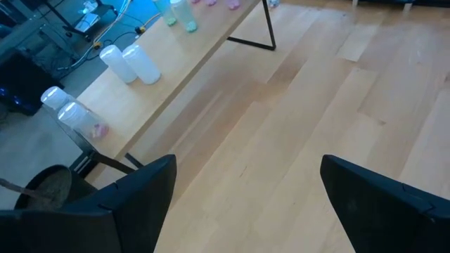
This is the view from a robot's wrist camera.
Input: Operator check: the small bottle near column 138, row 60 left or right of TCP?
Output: left
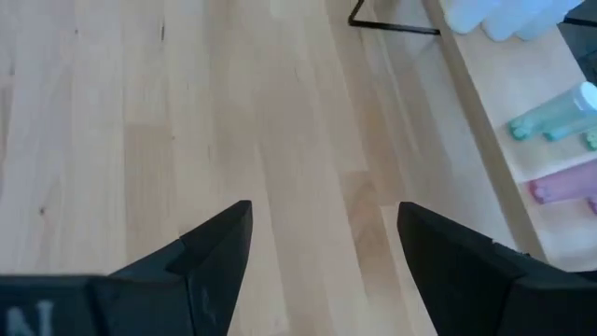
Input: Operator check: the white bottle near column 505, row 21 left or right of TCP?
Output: right
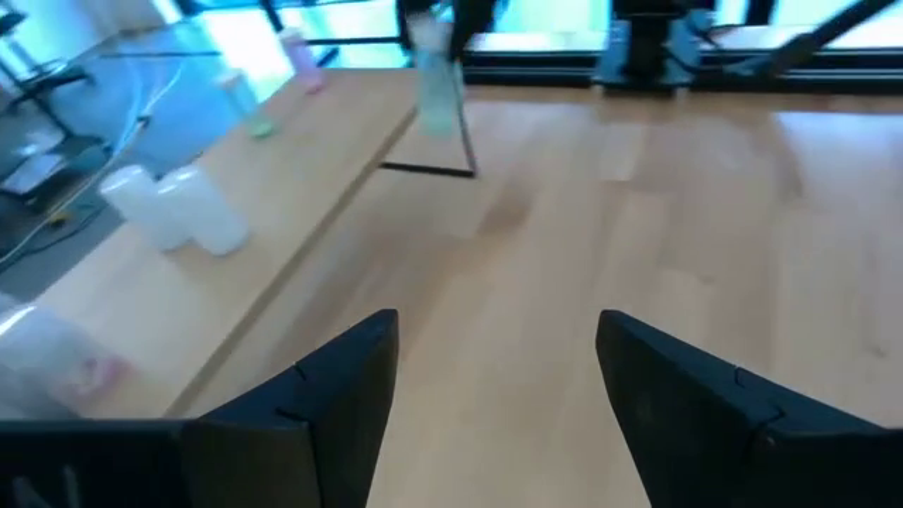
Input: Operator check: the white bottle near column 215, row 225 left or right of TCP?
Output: left
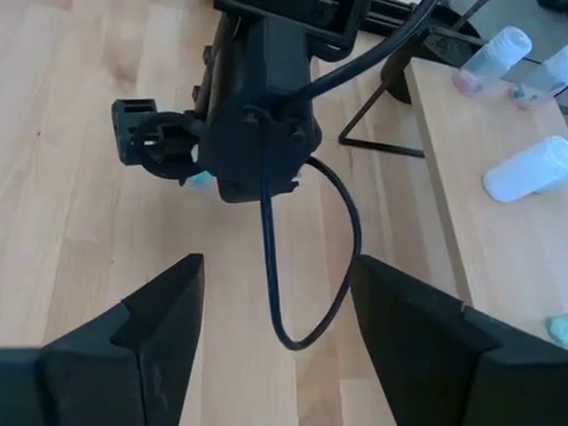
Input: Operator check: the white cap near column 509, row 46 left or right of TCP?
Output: right
